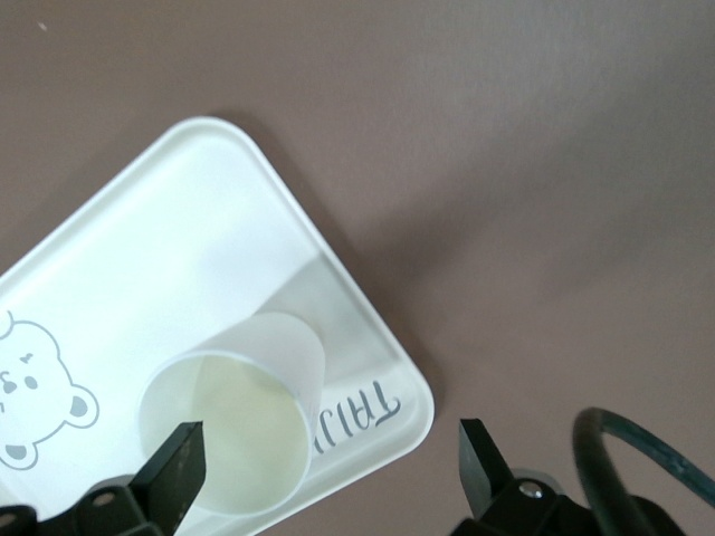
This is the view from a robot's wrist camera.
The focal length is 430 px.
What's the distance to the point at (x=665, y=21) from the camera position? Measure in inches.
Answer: ~7.9in.
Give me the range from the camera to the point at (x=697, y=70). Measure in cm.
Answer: ~20.4cm.
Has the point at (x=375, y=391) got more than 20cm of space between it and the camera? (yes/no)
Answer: Yes.
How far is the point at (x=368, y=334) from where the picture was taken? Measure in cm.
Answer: ~24.8cm.
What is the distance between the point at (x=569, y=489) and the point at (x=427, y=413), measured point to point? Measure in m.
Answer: ~0.101m.
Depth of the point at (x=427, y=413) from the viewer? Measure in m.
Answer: ~0.250m.
